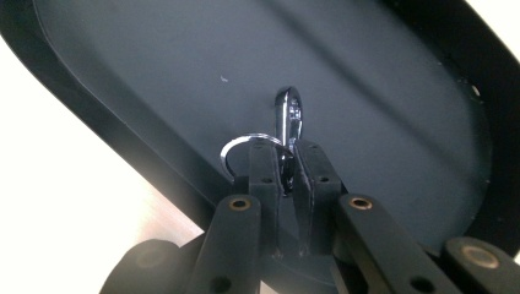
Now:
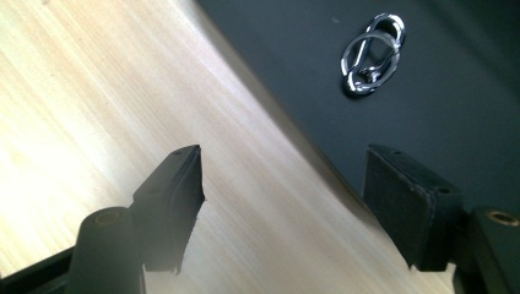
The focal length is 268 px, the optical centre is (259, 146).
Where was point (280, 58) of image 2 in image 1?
[172, 125]
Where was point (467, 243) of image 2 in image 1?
on the gripper
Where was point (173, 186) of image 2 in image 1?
on the gripper
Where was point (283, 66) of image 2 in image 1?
[177, 134]
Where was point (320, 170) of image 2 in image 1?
hidden
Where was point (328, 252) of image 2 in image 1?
out of view
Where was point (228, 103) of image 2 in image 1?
[125, 179]
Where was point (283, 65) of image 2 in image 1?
[177, 133]
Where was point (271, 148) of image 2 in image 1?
[177, 220]
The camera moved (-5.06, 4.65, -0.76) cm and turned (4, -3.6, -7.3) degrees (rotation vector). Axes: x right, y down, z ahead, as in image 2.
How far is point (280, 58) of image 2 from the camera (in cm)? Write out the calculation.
In image 1: (172, 125)
Lens distortion: small
Corrected for the turn = (172, 125) rotated by (-4, 3.6, 7.3) degrees = (193, 134)
Parallax in x = 193 - 280 = -87 px
Pixels from centre = 193 - 259 = -66 px
Depth = (focal length · move right - pixels from centre · move ahead) / parallax = (268 · (-5.06) - (-66) · (-0.76)) / (-87) = (-1356.08 - 50.16) / (-87) = -1406.24 / (-87) = 16.2 cm
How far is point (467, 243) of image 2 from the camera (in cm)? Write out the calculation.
In image 1: it moves with the camera, so can't triangulate
Estimated depth ≈ 6.2 cm
